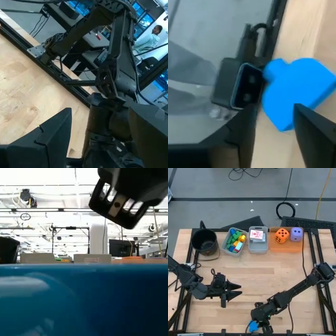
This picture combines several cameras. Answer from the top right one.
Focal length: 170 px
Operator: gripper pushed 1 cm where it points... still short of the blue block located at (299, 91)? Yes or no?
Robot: yes
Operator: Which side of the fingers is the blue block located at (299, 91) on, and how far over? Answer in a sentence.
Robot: Centering the tool tip on the blue block located at (299, 91) calls for a sideways translation of 2.2 cm right.
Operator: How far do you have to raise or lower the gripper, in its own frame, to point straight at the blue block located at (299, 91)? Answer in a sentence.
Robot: To bring the jaws onto the blue block located at (299, 91) vertically in the wrist view, the gripper should travel 0.2 cm up.
